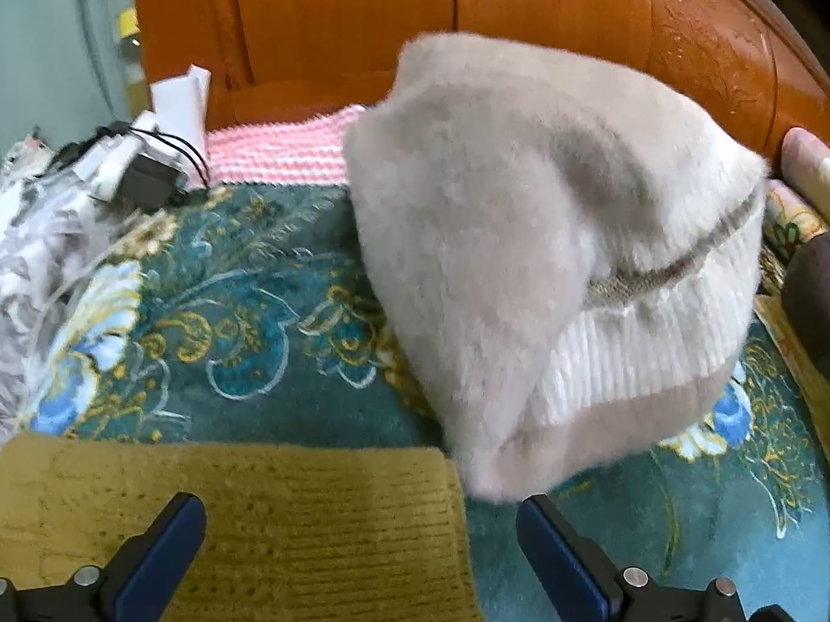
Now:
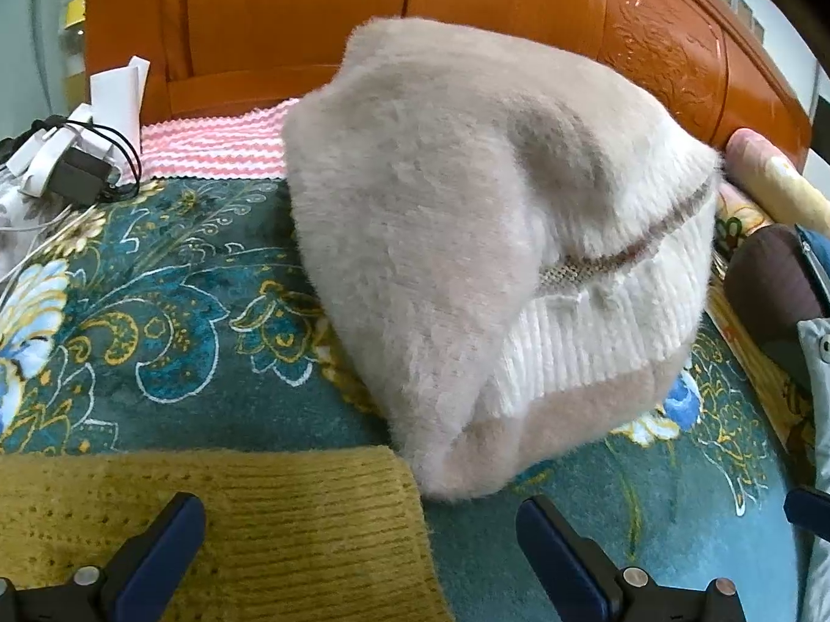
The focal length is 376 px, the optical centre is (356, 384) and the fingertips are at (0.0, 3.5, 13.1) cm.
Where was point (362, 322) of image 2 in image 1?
[419, 331]
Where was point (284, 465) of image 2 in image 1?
[341, 460]
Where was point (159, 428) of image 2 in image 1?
[229, 421]
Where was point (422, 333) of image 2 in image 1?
[472, 345]
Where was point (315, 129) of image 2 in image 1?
[372, 147]
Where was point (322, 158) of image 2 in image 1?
[380, 176]
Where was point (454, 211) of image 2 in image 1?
[501, 231]
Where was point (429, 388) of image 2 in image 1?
[477, 396]
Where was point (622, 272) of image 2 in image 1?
[667, 287]
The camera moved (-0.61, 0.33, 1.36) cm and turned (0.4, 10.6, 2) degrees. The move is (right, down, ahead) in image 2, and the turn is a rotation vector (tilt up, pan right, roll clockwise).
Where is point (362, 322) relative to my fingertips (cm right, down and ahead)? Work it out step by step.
In image 1: (419, 331)
Lens distortion: too large to triangulate
Depth by eye ≈ 15.8 cm
Right of the camera = (x - centre x) · depth / focal length = (362 - 356) · 15.8 / 376 = 0.3 cm
Down from the camera = (y - centre y) · depth / focal length = (322 - 384) · 15.8 / 376 = -2.6 cm
Offset = (right, down, depth) - fingertips = (0.3, -2.6, 15.8) - (0.0, 3.5, 13.1) = (0.3, -6.1, 2.7) cm
Between the fingers? no
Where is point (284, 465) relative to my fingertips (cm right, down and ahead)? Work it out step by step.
In image 1: (341, 460)
Lens distortion: too large to triangulate
Depth by eye ≈ 13.6 cm
Right of the camera = (x - centre x) · depth / focal length = (284 - 356) · 13.6 / 376 = -2.6 cm
Down from the camera = (y - centre y) · depth / focal length = (465 - 384) · 13.6 / 376 = 2.9 cm
Offset = (right, down, depth) - fingertips = (-2.6, 2.9, 13.6) - (0.0, 3.5, 13.1) = (-2.6, -0.6, 0.5) cm
Between the fingers? maybe
